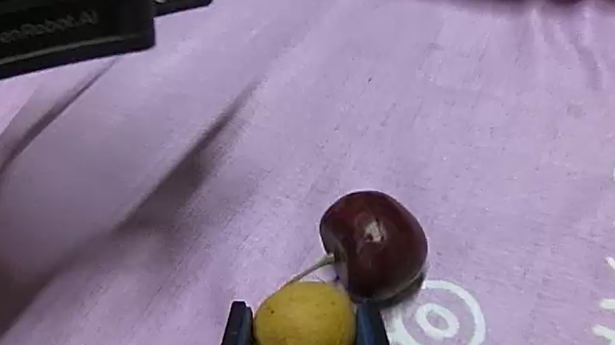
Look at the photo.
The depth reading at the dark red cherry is 5 in.
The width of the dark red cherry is 1 in.
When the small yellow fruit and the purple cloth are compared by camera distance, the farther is the purple cloth.
